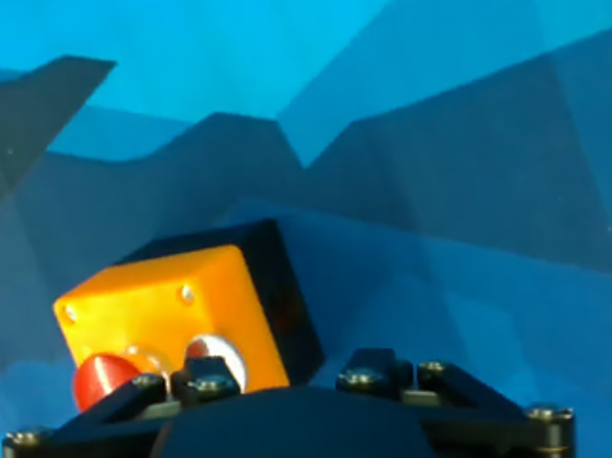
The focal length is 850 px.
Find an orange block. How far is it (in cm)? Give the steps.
Position in the image: (180, 322)
Edge pixels: (67, 342), (301, 298)
Size in pixels = √((301 - 67)² + (342 - 298)²) = 238 px
Actual size ≈ 10.1 cm
Depth = focal length × actual size / size in pixels = 850 × 10.1 / 238 = 36.1 cm
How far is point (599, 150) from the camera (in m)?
0.300
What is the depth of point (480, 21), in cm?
30.7
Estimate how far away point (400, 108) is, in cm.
33.1
